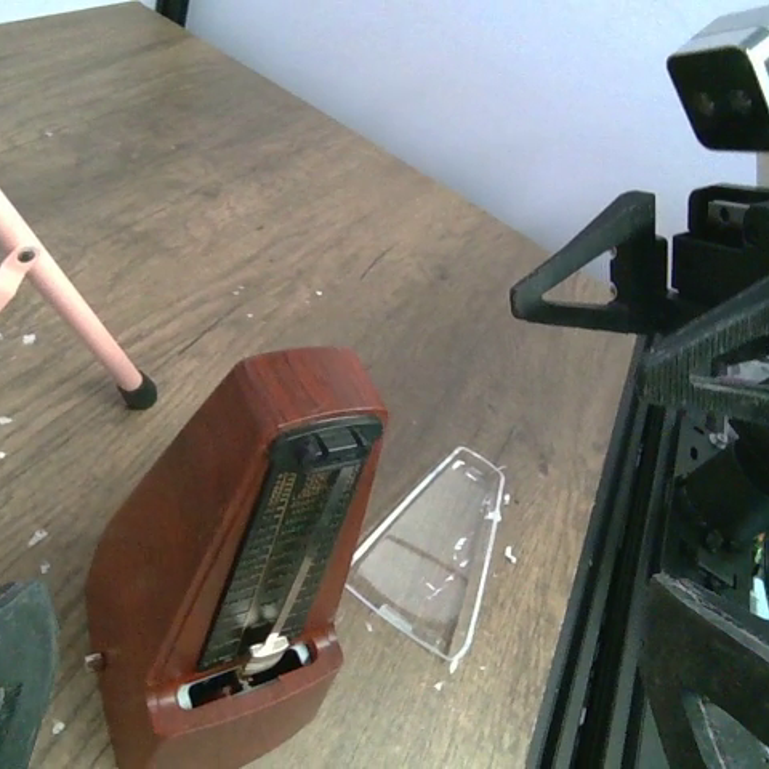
<question>Turning the picture 90 degrees clockwise into portrait, which half would hold the metronome, the top or bottom?</question>
<answer>top</answer>
<question>Which way, right or left, is the correct direction to pan the camera to centre the metronome?</question>
<answer>left</answer>
